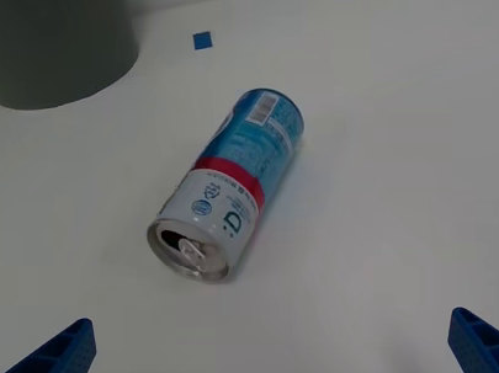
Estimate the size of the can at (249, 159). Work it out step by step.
Physical span ≈ 13.6 cm
Edges: (176, 270), (289, 100)
Span in the image = √((289 − 176)² + (270 − 100)²) = 204 px
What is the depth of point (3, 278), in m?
0.306
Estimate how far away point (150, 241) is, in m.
0.280
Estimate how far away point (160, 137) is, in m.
0.397
